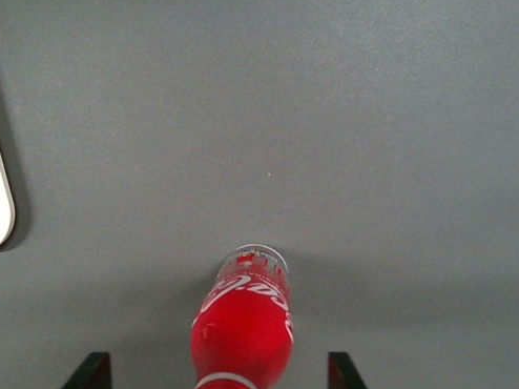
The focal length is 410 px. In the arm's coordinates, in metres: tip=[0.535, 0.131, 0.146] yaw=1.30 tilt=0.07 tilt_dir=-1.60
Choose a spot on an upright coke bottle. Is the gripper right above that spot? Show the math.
Upright coke bottle: at (244, 355)
Where the gripper would land: (214, 362)
Offset right in the image ≈ 0.010 m
Offset up in the image ≈ -0.003 m
Image right, in the arm's axes = (cos(yaw), sin(yaw)) = (cos(1.30), sin(1.30)) = (0.267, 0.964)
Image up, in the arm's axes = (-sin(yaw), cos(yaw)) = (-0.964, 0.267)
Move = offset right × image right + offset up × image up = 0.010 × (0.267, 0.964) + (-0.003) × (-0.964, 0.267) = (0.006, 0.009) m
New position = tip + move = (0.535, 0.131) + (0.006, 0.009) = (0.541, 0.140) m
Length of the move = √(0.006² + 0.009²) = 0.011 m
Lined up (within 0.02 m)? 0.011 < 0.02, so yes
